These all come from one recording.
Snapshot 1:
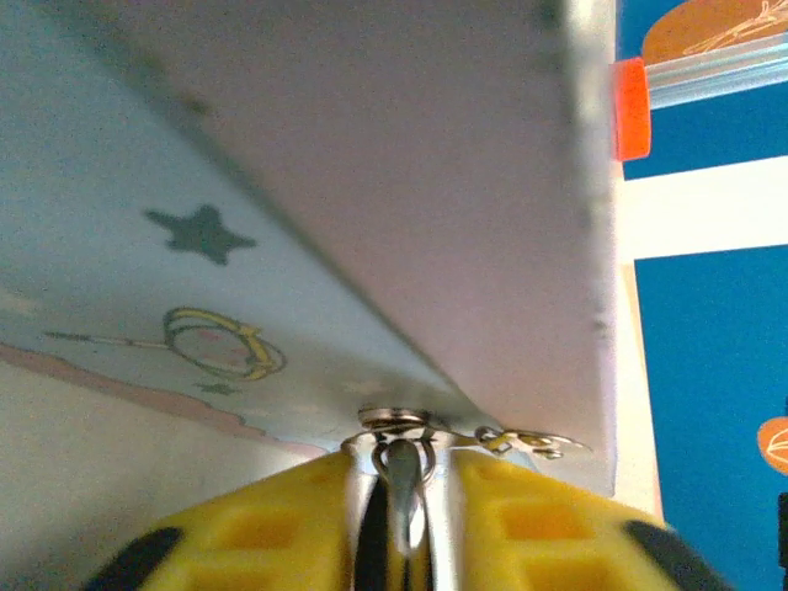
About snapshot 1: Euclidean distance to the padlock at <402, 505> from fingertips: 1.0 inches
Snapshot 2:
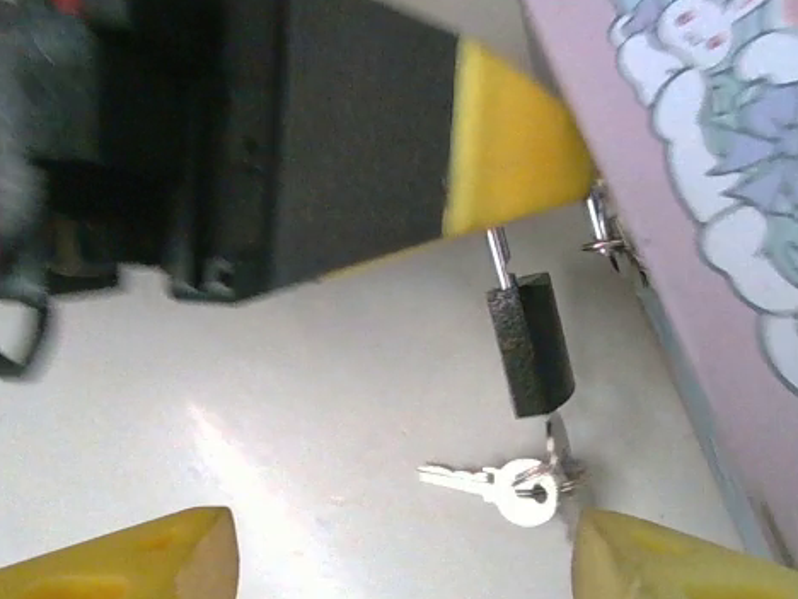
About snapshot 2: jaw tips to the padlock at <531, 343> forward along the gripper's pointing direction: 2.4 inches
